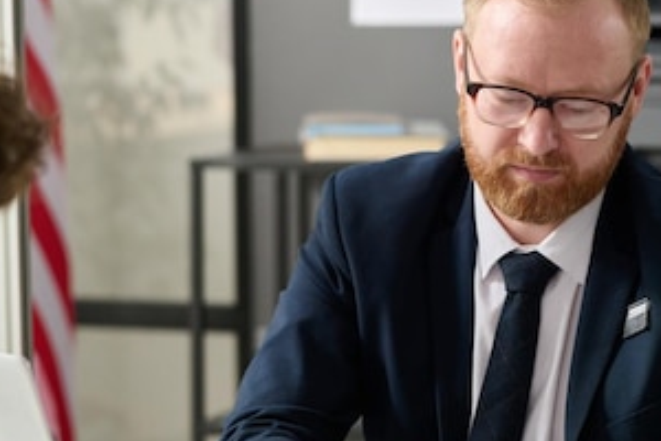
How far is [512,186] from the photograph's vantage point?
7.88 feet

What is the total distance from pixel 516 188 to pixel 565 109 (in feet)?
0.33

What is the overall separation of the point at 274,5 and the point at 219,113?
0.27 m

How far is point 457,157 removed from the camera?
100 inches

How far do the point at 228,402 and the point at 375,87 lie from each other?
2.60 ft

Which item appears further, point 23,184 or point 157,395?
point 157,395

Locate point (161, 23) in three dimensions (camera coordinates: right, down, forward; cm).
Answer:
(-37, -44, 495)

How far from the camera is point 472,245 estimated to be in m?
2.47

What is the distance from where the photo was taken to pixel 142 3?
16.3 feet

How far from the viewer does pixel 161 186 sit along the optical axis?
5.00m

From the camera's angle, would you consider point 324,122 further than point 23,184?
Yes

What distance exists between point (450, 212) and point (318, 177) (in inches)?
92.9

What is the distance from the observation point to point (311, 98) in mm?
4815

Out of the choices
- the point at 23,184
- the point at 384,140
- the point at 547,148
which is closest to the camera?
the point at 23,184

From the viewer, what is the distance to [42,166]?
1572 millimetres

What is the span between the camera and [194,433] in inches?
185

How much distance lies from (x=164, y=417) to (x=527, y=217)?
108 inches

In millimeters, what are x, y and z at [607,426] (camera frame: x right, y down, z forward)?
(298, 222, 2370)

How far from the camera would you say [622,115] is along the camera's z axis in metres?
2.42

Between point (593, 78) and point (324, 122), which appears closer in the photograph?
point (593, 78)

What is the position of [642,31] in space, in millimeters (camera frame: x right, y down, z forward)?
(348, -210, 2460)

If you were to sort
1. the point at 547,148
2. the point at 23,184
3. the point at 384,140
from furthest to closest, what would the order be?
the point at 384,140
the point at 547,148
the point at 23,184

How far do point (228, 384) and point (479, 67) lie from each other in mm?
2622
